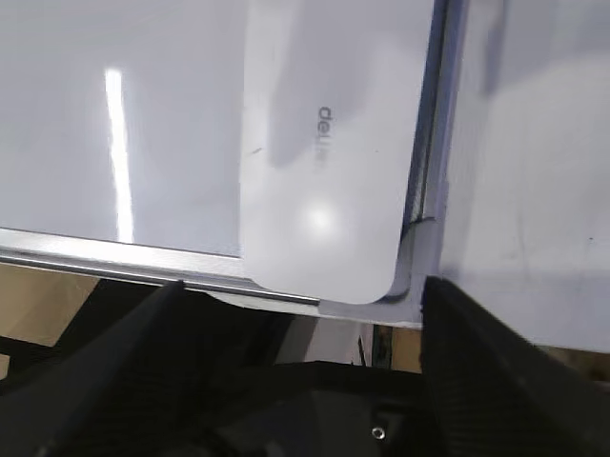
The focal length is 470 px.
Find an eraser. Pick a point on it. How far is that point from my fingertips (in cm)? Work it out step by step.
Where the fingertips would meet: pixel (302, 309), depth ~ 12.1 cm
Eraser: pixel (328, 162), depth ~ 16.5 cm
Forward = object depth - fingertip depth = 16.5 - 12.1 = 4.4 cm
Right of the fingertips ~ 0.9 cm
Down from the fingertips ~ -4.3 cm
Total distance = sqrt(forward**2 + right**2 + down**2) = sqrt(4.4**2 + 0.9**2 + (-4.3)**2) = 6.2 cm
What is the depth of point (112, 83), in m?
0.219
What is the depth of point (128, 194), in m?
0.229
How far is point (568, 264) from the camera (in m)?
0.202
